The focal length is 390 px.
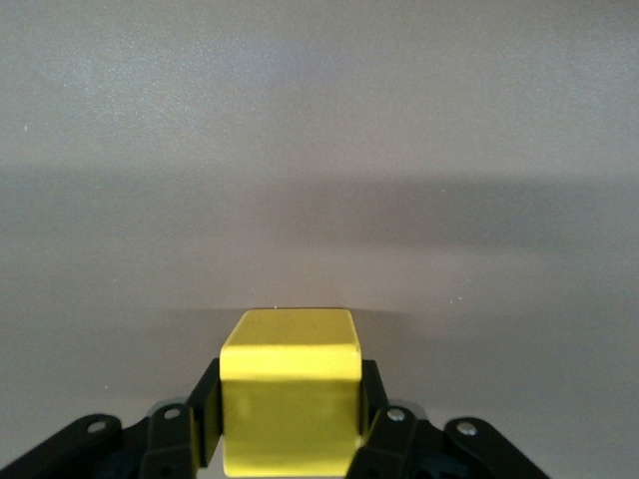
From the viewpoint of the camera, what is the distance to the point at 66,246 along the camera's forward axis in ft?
0.58

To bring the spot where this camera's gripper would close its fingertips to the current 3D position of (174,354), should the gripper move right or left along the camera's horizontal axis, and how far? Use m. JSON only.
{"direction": "left", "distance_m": 0.062}

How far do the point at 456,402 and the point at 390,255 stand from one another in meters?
0.09

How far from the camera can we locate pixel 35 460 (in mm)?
95

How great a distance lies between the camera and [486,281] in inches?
6.97

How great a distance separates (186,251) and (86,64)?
0.289 feet

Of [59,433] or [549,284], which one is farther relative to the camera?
[549,284]

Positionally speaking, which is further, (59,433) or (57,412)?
(57,412)

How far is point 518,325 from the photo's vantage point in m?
0.18

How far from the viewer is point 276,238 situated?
0.574 feet

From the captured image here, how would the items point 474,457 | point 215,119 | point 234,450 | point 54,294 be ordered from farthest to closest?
point 54,294 > point 215,119 > point 234,450 > point 474,457

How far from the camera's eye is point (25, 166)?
170 mm

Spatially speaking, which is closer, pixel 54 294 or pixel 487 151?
pixel 487 151

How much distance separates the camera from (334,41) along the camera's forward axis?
0.507 ft

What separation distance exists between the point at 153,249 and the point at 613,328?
21.9cm

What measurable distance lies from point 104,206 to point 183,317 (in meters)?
0.06

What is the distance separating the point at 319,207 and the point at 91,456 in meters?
0.12

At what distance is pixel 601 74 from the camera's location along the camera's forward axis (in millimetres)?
155

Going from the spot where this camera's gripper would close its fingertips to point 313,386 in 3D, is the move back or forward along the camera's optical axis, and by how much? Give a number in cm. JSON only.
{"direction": "back", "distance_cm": 2.7}

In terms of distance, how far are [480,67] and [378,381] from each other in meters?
0.13

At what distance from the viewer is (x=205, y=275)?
18.0cm

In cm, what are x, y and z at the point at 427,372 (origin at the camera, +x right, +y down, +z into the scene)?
(5.2, 6.5, 18.9)

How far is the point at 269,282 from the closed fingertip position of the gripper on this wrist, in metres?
0.05

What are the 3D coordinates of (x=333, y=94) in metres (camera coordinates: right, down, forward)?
(0.005, -0.061, 0.159)

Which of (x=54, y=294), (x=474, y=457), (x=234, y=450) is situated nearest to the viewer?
(x=474, y=457)

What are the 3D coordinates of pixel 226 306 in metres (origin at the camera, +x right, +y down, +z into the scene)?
(-0.046, 0.031, 0.183)

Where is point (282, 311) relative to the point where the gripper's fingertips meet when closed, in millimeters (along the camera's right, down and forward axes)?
(-8, -27, 15)
